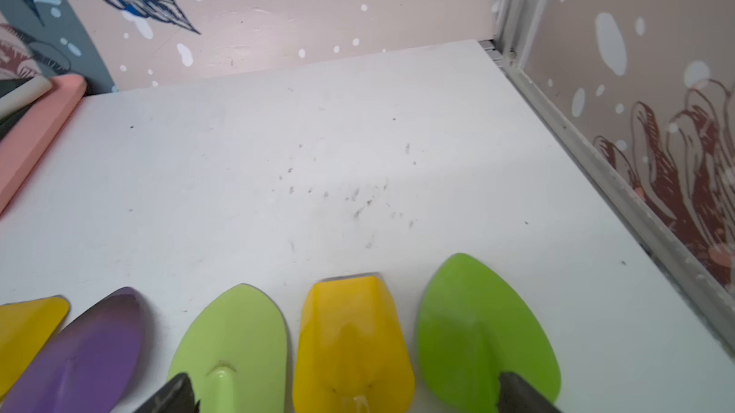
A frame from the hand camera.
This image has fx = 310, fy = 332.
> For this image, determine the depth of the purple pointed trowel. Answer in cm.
17
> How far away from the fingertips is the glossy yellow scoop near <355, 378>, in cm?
7
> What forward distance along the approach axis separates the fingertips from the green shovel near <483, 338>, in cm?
7
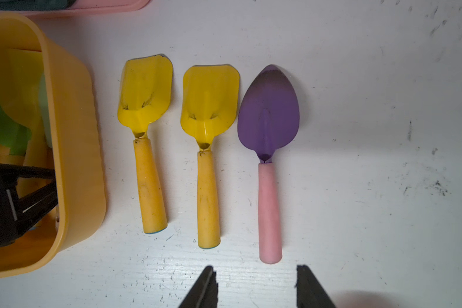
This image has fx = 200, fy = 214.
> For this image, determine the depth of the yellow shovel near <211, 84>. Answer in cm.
23
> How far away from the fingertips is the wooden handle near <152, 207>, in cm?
17
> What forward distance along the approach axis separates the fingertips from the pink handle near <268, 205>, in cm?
11
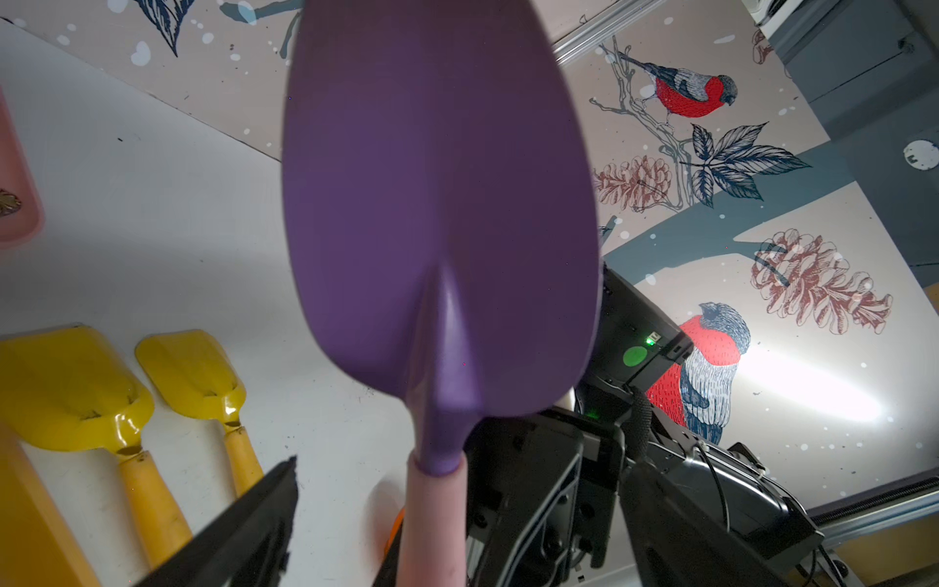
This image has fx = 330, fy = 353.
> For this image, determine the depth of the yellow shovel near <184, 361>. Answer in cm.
29
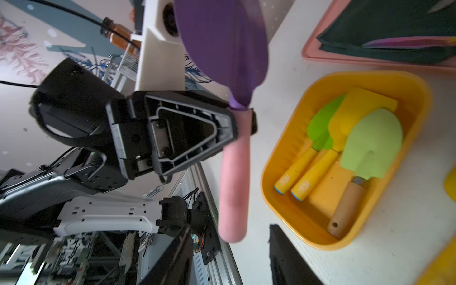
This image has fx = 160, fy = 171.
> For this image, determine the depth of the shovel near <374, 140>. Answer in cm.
23
